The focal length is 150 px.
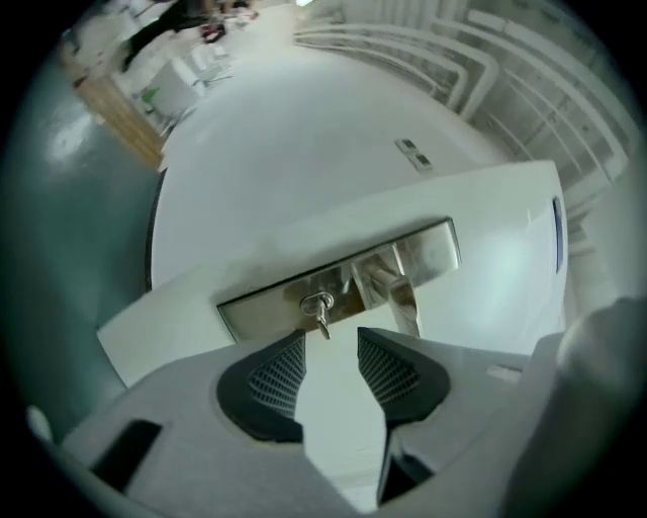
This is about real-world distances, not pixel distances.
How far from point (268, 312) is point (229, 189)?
140mm

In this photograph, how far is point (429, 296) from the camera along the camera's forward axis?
162mm

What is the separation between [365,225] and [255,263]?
0.11m

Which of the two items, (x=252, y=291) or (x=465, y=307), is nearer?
(x=252, y=291)

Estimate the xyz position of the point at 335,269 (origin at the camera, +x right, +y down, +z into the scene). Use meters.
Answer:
(0.008, 0.012, 0.143)

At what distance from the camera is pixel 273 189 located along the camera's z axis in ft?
0.49

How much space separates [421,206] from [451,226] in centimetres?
4.5

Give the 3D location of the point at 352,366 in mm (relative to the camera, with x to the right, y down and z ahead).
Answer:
(33, 142, 170)

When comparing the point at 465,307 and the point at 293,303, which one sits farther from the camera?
the point at 465,307

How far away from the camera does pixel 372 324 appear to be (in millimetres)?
162

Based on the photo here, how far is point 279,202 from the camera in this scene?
15.0 centimetres

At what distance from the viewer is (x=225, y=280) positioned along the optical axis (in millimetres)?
141

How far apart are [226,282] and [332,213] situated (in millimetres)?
128

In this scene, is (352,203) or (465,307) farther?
(465,307)

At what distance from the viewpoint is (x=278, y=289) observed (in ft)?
0.46

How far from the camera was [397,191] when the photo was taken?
142 mm

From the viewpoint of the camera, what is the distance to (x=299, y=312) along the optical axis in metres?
0.14

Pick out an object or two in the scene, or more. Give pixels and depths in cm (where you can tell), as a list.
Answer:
- handle [395,294]
- lock plate [426,253]: 14.4 cm
- small silver key [319,310]: 14.2 cm
